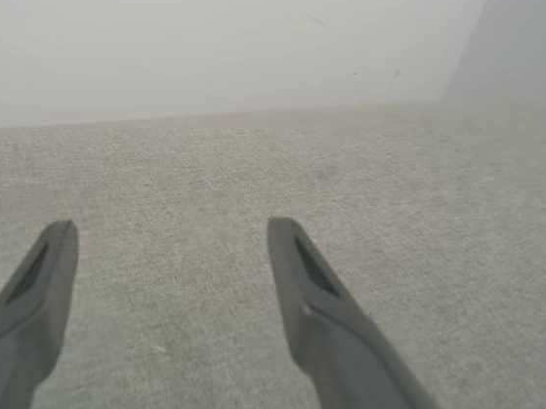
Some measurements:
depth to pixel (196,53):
46.9 centimetres
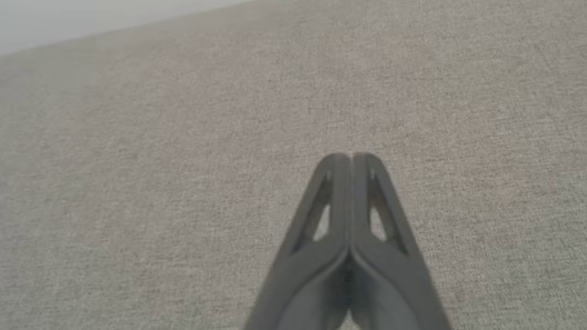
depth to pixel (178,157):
30.2 centimetres
